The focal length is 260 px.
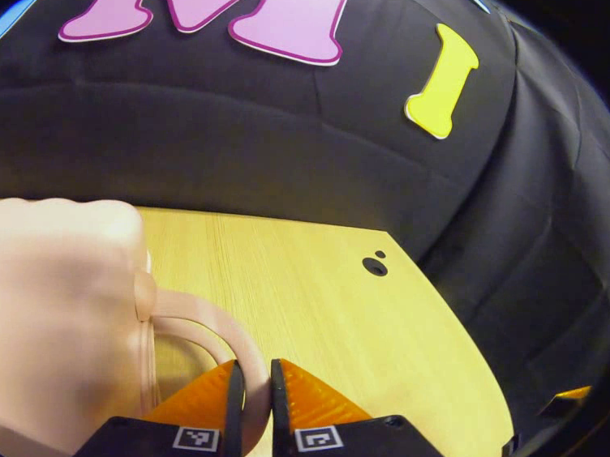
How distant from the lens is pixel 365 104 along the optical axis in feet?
1.209

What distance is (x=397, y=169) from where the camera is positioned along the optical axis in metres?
0.514

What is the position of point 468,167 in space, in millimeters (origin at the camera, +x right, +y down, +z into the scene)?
(457, -196, 600)

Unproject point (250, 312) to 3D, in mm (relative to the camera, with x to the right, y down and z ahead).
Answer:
(-70, 125, 323)

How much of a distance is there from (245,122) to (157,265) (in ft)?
0.854

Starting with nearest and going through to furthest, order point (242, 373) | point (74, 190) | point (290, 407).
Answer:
1. point (290, 407)
2. point (242, 373)
3. point (74, 190)

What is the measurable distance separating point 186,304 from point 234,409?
0.077m

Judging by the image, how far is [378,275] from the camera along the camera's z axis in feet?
1.623

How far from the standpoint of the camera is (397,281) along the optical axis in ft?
1.646

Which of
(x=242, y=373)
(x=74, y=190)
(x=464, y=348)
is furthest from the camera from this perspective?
(x=464, y=348)

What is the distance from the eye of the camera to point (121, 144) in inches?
11.00

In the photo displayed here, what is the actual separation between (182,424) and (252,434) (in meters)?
0.048

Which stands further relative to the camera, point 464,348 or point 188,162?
point 464,348

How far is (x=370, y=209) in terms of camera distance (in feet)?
1.916

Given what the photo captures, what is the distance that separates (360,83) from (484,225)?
2.016 feet

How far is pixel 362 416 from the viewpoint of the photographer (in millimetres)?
71

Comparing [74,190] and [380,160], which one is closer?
[74,190]

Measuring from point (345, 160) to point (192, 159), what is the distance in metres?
0.257

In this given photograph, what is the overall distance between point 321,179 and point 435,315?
0.378 m

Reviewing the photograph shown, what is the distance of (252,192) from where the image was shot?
448mm

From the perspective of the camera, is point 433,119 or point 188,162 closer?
point 188,162

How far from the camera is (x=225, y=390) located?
88 millimetres

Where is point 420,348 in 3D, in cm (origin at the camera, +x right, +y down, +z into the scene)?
(20.9, 22.4, 37.7)
